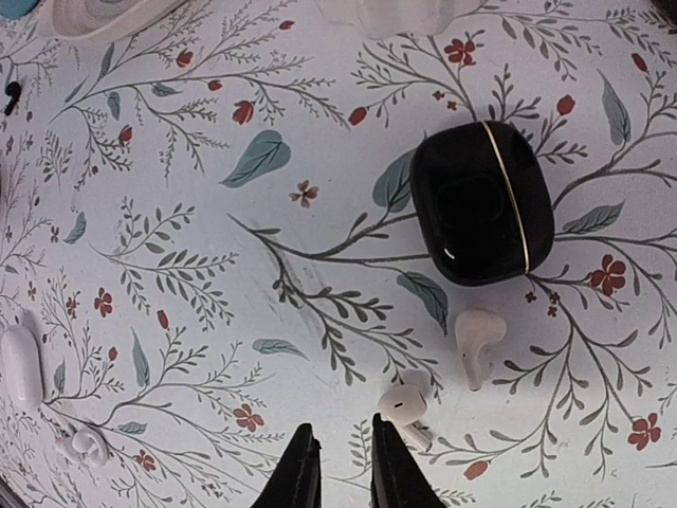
lateral correction for the white earbud seen at (480, 328)	5.0 cm to the right
the white earbud seen at (480, 328) forward offset from the jaw tips along the tool axis	3.8 cm
